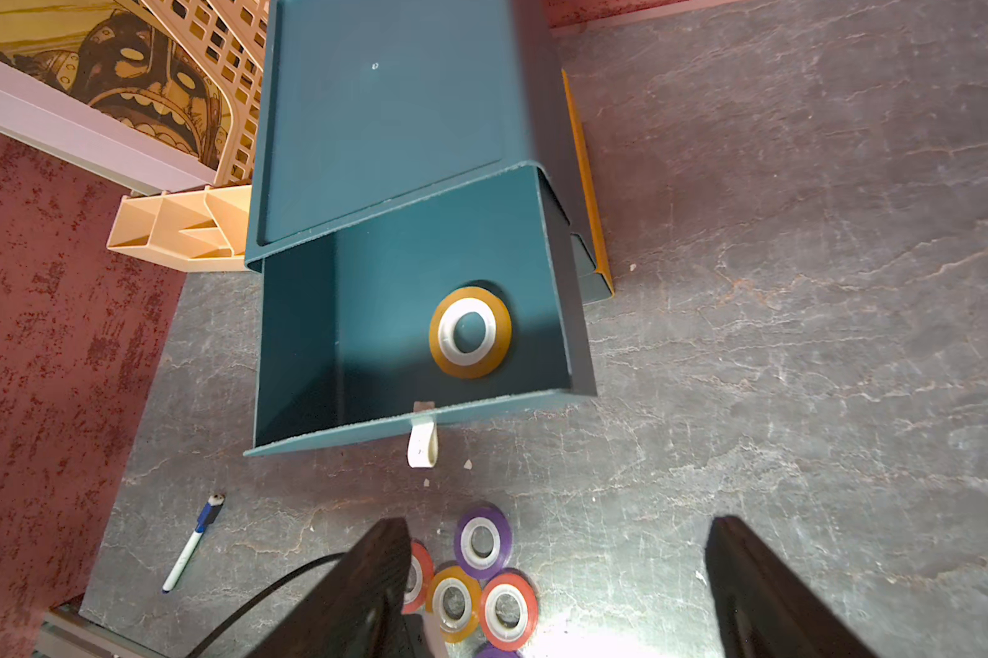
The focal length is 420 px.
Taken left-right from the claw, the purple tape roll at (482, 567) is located 0.064 metres left.
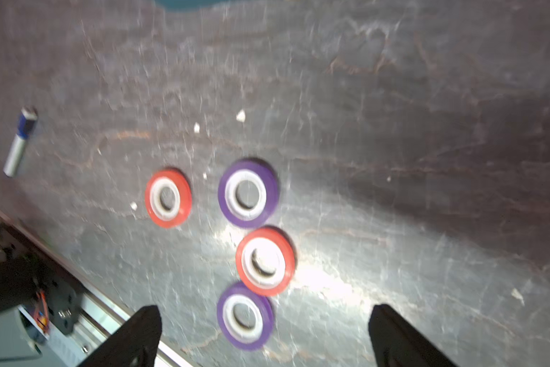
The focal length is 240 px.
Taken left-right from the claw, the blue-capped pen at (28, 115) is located 0.322 metres left.
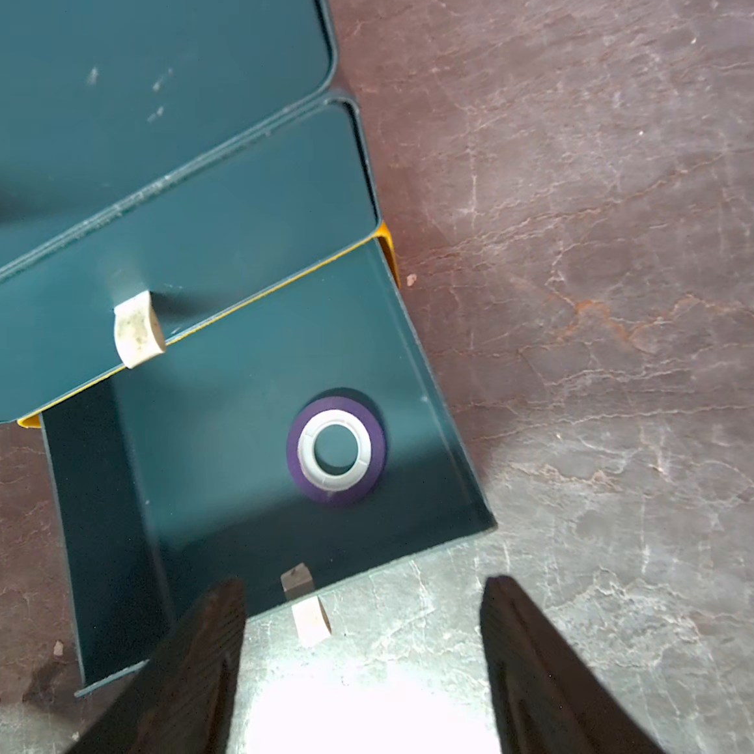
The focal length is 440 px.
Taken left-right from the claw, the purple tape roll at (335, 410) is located 0.013 metres left.
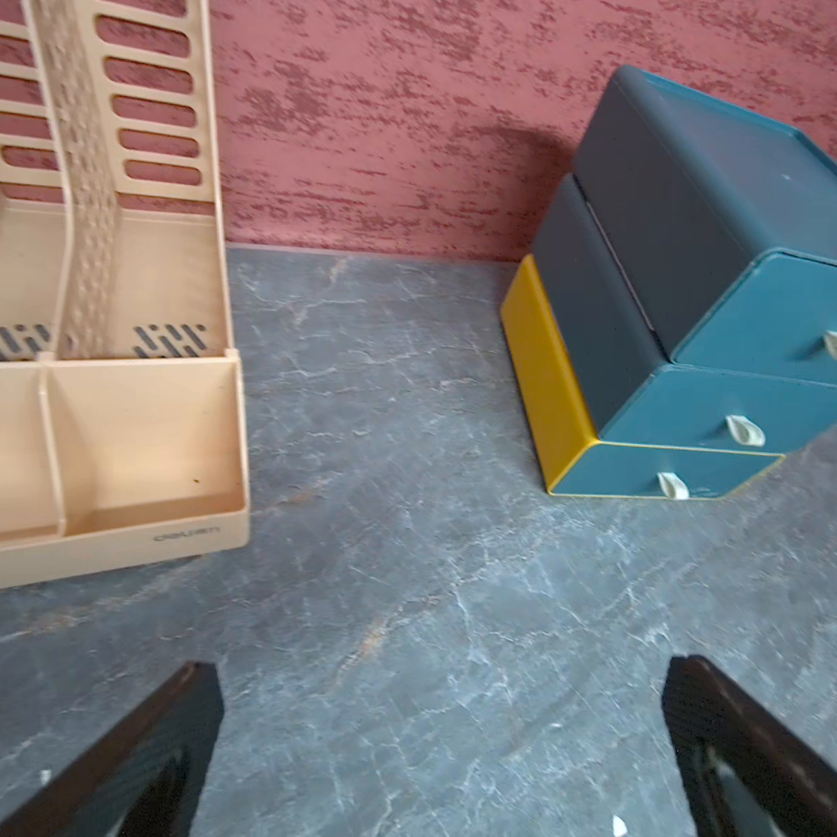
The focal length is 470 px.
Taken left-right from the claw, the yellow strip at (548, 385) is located 0.086 metres right.
